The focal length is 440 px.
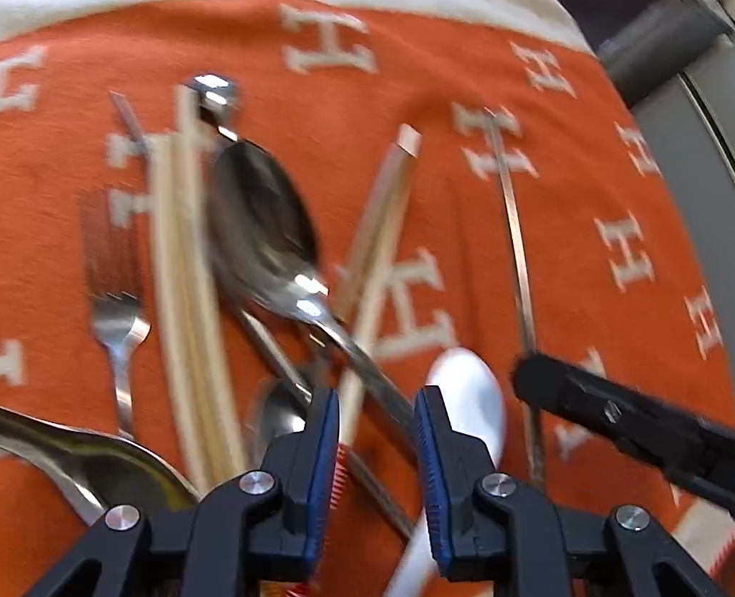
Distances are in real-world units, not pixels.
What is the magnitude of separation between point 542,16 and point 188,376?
388 millimetres

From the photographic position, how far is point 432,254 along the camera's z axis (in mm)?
195

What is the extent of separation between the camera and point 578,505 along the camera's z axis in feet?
0.62

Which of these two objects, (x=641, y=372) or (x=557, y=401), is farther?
(x=641, y=372)

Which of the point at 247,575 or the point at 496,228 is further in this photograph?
the point at 496,228

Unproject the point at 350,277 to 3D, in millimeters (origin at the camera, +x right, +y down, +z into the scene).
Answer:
(-7, -8, 170)

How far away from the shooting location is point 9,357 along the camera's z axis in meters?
0.12

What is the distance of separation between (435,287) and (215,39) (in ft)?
0.54

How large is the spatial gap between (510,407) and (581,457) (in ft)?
0.18

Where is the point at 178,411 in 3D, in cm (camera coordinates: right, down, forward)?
(-6.2, 3.7, 13.2)

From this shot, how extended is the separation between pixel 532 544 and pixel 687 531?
280mm

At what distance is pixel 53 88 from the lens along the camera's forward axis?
148 mm

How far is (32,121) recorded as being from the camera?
14.2cm

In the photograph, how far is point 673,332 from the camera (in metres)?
0.25

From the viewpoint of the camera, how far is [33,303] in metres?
0.13

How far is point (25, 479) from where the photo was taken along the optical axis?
0.366 ft

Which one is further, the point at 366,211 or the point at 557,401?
the point at 366,211
